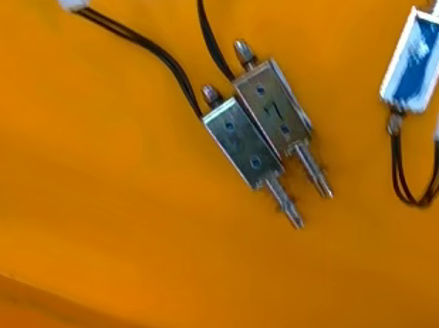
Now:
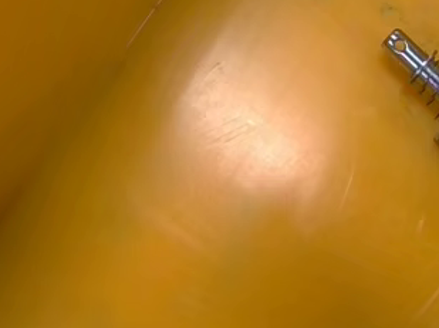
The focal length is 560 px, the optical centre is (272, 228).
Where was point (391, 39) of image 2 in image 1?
out of view
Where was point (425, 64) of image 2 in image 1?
out of view
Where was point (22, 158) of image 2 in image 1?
out of view
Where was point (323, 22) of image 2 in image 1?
out of view
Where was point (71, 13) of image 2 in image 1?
out of view
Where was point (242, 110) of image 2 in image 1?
out of view
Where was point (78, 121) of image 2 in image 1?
out of view
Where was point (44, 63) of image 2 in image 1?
out of view
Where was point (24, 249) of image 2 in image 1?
out of view
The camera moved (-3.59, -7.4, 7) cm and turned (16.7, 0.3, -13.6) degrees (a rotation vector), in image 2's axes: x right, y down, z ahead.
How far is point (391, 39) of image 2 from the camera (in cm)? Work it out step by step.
Match in image 1: out of view, so can't triangulate
Depth by eye ≈ 11.8 cm
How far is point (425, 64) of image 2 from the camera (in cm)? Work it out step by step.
Match in image 1: out of view, so can't triangulate
Depth by eye ≈ 11.7 cm
